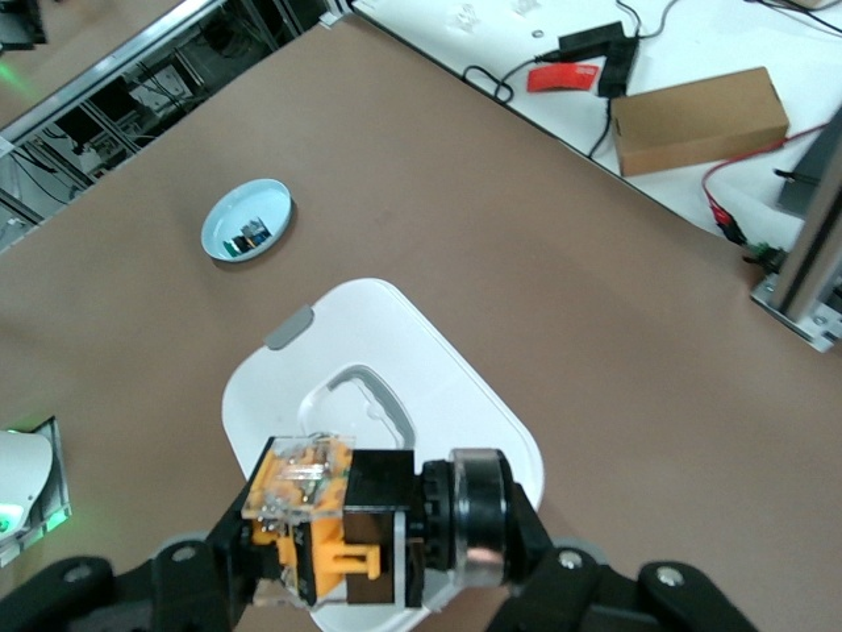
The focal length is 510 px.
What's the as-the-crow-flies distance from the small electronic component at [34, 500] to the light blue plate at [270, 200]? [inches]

approximately 23.7 inches

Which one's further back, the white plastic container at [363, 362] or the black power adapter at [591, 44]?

the black power adapter

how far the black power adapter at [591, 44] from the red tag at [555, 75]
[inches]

approximately 3.8 inches

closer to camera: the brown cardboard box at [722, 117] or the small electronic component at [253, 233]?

the brown cardboard box

